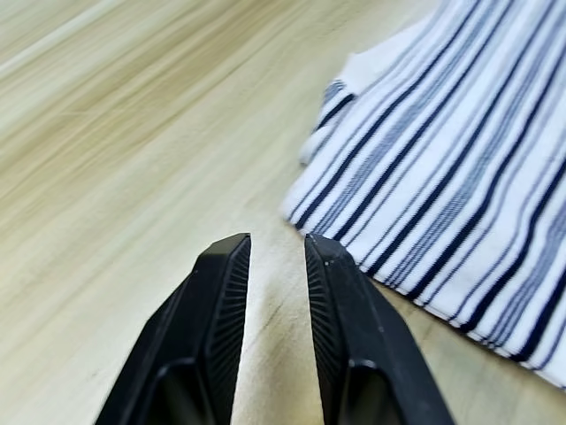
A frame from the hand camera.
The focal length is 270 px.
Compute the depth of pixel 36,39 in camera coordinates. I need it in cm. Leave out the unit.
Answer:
21.2
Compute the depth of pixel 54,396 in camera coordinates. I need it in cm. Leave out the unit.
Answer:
10.8
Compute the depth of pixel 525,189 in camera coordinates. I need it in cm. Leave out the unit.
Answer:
12.1
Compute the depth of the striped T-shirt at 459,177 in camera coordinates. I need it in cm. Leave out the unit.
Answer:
12.5
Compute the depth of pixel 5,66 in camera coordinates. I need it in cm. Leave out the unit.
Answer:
20.0
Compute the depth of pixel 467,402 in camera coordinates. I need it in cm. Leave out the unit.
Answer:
9.7
